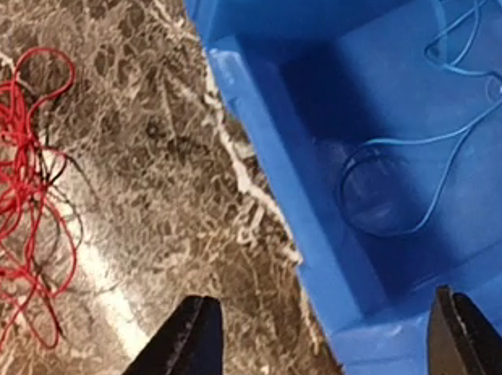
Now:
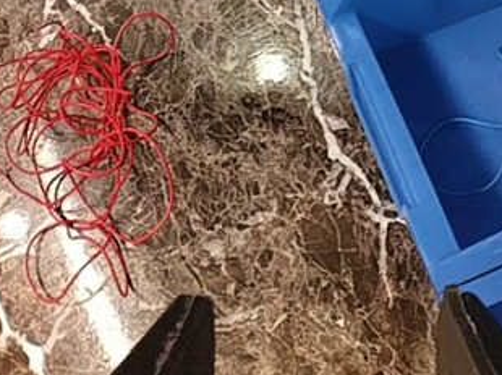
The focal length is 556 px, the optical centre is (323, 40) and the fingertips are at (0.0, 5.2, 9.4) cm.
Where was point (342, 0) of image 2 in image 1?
[212, 25]
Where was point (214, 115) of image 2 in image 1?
[121, 149]
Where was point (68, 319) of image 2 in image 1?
[12, 367]
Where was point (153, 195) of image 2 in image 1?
[70, 240]
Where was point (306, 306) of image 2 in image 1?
[229, 353]
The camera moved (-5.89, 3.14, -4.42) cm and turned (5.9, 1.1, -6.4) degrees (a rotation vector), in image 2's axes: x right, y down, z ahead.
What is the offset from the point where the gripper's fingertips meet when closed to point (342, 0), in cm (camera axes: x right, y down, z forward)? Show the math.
Same point in image 1: (212, 25)
Lens distortion: small
With the camera's turn undone = (212, 25) rotated by (-5.9, -1.1, 6.4) degrees = (200, 69)
Shift in x = 200 − 342 = -142 px
Pixels from centre = 200 − 323 = -123 px
Depth = (focal length × move right − pixels from centre × move ahead) / shift = (556 × (-5.89) − (-123) × (-4.42)) / (-142) = (-3274.84 − 543.66) / (-142) = -3818.5 / (-142) = 26.9 cm
Right of the camera = (x − centre x) × depth / focal length = (342 − 323) × 26.9 / 556 = 0.9 cm
Down from the camera = (y − centre y) × depth / focal length = (0 − 40) × 26.9 / 556 = -1.9 cm
Offset = (right, down, depth) − fingertips = (0.9, -1.9, 26.9) − (0.0, 5.2, 9.4) = (0.9, -7.1, 17.5) cm
Between the fingers? no
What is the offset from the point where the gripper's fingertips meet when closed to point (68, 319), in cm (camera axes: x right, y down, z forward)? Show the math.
Same point in image 1: (12, 367)
Lens distortion: too large to triangulate
Depth ≈ 26.6 cm
Right of the camera ≈ -14.5 cm
Down from the camera ≈ 15.9 cm
Offset = (right, down, depth) − fingertips = (-14.5, 15.9, 26.6) − (0.0, 5.2, 9.4) = (-14.5, 10.7, 17.2) cm
Between the fingers? no
